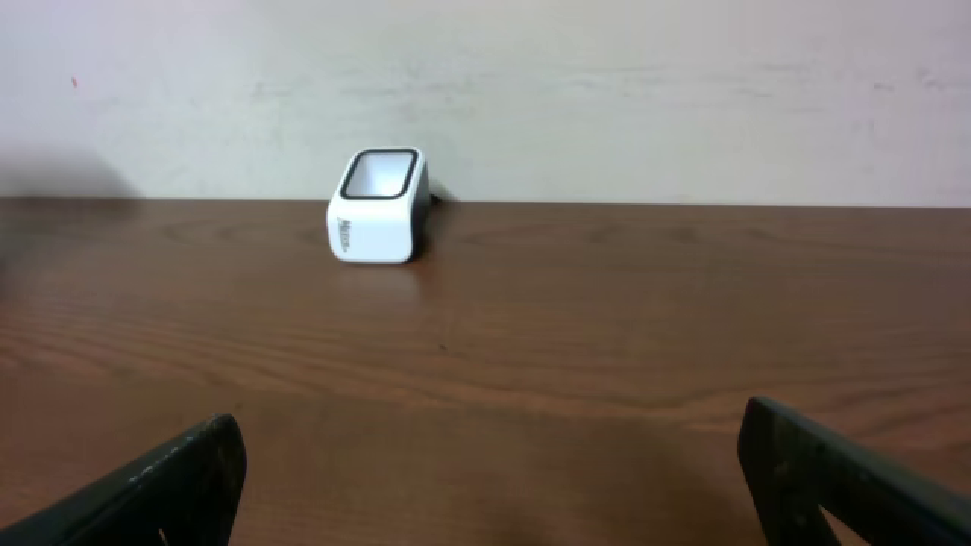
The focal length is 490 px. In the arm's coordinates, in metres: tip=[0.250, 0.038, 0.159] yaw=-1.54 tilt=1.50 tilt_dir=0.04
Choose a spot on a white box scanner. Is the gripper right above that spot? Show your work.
White box scanner: at (380, 205)
Where the gripper would land: below the picture
Error right in the picture ≈ -0.106 m
Error up in the picture ≈ 0.376 m
Picture right, in the arm's axes = (cos(yaw), sin(yaw)) = (cos(-1.54), sin(-1.54)) = (0.031, -1.000)
Picture up, in the arm's axes = (-sin(yaw), cos(yaw)) = (1.000, 0.031)
Move = error right * picture right + error up * picture up = -0.106 * (0.031, -1.000) + 0.376 * (1.000, 0.031) = (0.373, 0.118) m
Goal = tip + move = (0.250, 0.038) + (0.373, 0.118) = (0.623, 0.156) m
Length of the move = sqrt(0.373^2 + 0.118^2) = 0.391 m
Lined up (within 0.02 m)? 0.391 >= 0.02, so no
